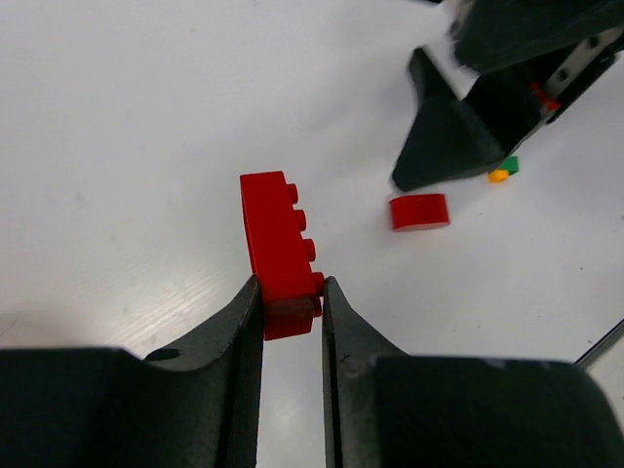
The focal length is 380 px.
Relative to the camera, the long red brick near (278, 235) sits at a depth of 14.7 cm.
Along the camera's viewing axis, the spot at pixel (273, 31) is 44.7 cm out.
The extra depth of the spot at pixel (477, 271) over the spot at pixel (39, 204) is 5.6 cm.
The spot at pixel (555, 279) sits 43.9 cm from the camera.
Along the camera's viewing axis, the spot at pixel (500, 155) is 23.6 cm out.
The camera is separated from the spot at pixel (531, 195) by 45.7 cm.
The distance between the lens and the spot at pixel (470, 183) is 44.7 cm.
